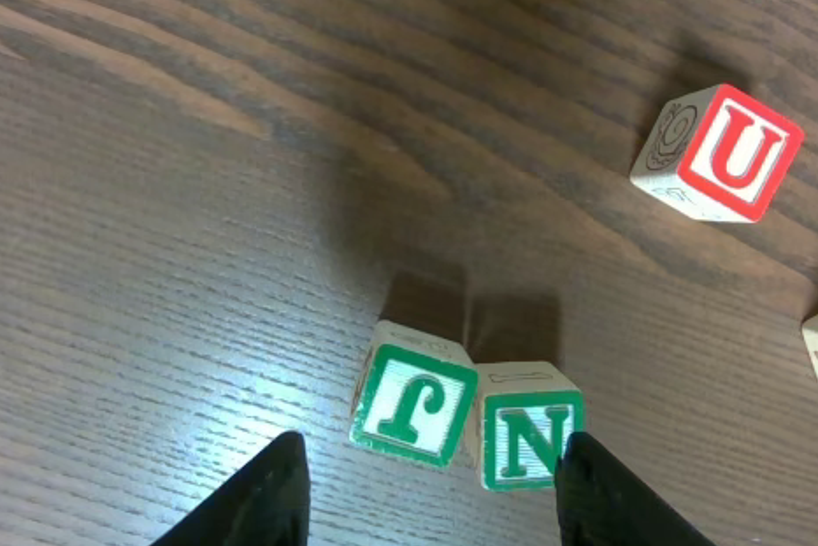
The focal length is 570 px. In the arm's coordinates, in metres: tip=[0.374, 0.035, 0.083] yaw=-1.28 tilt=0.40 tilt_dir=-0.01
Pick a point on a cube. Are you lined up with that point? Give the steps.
Cube: pixel (415, 392)
Where the gripper would land: (397, 371)
Gap right in the picture ~ 0.005 m
Gap up in the picture ~ -0.006 m
Picture right, in the arm's axes = (cos(yaw), sin(yaw)) = (cos(-1.28), sin(-1.28)) = (0.287, -0.958)
Picture up, in the arm's axes = (-sin(yaw), cos(yaw)) = (0.958, 0.287)
Move = gap right * picture right + gap up * picture up = 0.005 * (0.287, -0.958) + (-0.006) * (0.958, 0.287) = (-0.004, -0.007) m
New position = tip + move = (0.374, 0.035) + (-0.004, -0.007) = (0.370, 0.028) m
Distance to move = sqrt((-0.004)**2 + (-0.007)**2) = 0.008 m
Lined up (within 0.02 m)? 0.008 < 0.02, so yes
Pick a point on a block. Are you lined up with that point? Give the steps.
Block: pixel (715, 158)
Where the gripper would land: (397, 371)
Gap right in the picture ~ 0.089 m
Gap up in the picture ~ 0.059 m
Picture right, in the arm's axes = (cos(yaw), sin(yaw)) = (cos(-1.28), sin(-1.28)) = (0.287, -0.958)
Picture up, in the arm's axes = (-sin(yaw), cos(yaw)) = (0.958, 0.287)
Move = gap right * picture right + gap up * picture up = 0.089 * (0.287, -0.958) + 0.059 * (0.958, 0.287) = (0.082, -0.068) m
New position = tip + move = (0.374, 0.035) + (0.082, -0.068) = (0.456, -0.033) m
Distance to move = sqrt(0.082**2 + (-0.068)**2) = 0.107 m
Lined up (within 0.02 m)? 0.107 >= 0.02, so no
